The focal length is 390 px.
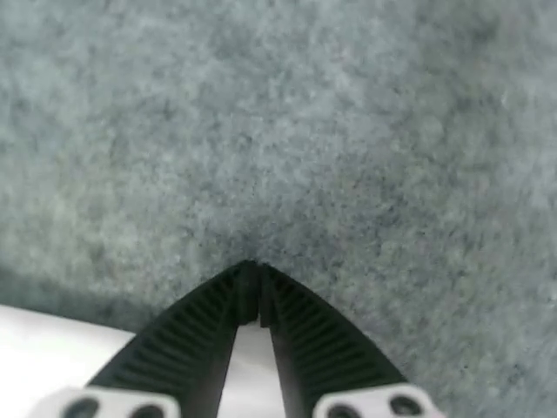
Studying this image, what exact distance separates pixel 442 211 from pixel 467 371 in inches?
2.27

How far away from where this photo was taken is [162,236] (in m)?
0.11

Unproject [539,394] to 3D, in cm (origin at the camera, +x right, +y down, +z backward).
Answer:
(9.1, 6.7, -14.2)

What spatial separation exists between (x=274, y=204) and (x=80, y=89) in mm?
58

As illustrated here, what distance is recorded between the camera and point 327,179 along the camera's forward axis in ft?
0.38

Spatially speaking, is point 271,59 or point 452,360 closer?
point 271,59

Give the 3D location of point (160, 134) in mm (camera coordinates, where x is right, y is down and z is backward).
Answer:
(-34, -20, -104)

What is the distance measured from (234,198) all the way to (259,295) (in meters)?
0.03

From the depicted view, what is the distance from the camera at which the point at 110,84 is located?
0.10m

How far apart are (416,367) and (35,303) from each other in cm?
11.7

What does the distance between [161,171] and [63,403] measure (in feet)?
0.19

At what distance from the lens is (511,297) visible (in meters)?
0.13

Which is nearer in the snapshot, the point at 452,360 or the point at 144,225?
the point at 144,225

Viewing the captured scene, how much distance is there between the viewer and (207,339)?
94 mm

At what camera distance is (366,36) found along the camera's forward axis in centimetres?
10.9

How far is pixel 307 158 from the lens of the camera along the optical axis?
0.368 feet

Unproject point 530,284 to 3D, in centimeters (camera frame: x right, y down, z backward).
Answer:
(8.2, 2.5, -13.2)

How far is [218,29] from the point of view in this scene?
0.10m

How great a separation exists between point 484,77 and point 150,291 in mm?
115

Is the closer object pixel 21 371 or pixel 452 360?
pixel 21 371

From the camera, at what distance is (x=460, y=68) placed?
11.5 cm
